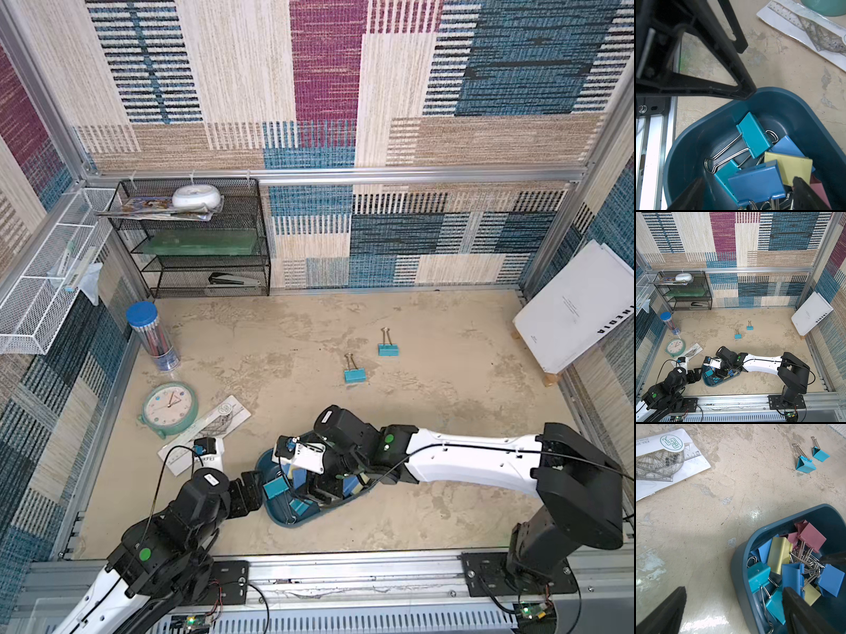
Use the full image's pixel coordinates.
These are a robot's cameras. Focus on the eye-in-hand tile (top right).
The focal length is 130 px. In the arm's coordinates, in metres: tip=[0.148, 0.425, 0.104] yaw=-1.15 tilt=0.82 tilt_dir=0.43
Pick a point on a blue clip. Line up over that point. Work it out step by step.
Blue clip: pixel (755, 185)
Where the gripper would land: (749, 180)
Offset right in the picture: about 0.006 m
Offset up in the picture: about -0.005 m
Picture right, in the arm's axes = (cos(yaw), sin(yaw)) = (cos(-1.15), sin(-1.15)) = (0.408, -0.913)
Picture up, in the arm's axes = (-sin(yaw), cos(yaw)) = (0.913, 0.408)
Move = offset right * picture right + offset up * picture up = 0.006 * (0.408, -0.913) + (-0.005) * (0.913, 0.408) = (-0.002, -0.008) m
Target = tip + move = (0.148, 0.425) + (-0.002, -0.008) = (0.146, 0.417) m
Distance to move = sqrt((-0.002)^2 + (-0.008)^2) = 0.008 m
Lined up before moving (within 0.02 m)? 0.008 < 0.02, so yes
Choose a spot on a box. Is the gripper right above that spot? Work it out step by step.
Box: pixel (785, 103)
Where the gripper would land: (749, 180)
Offset right in the picture: about 0.042 m
Offset up in the picture: about 0.080 m
Picture right, in the arm's axes = (cos(yaw), sin(yaw)) = (cos(-1.15), sin(-1.15)) = (0.408, -0.913)
Picture up, in the arm's axes = (-sin(yaw), cos(yaw)) = (0.913, 0.408)
Move = offset right * picture right + offset up * picture up = 0.042 * (0.408, -0.913) + 0.080 * (0.913, 0.408) = (0.090, -0.006) m
Target = tip + move = (0.148, 0.425) + (0.090, -0.006) = (0.238, 0.419) m
Distance to move = sqrt(0.090^2 + (-0.006)^2) = 0.090 m
Lined up (within 0.02 m)? 0.090 >= 0.02, so no
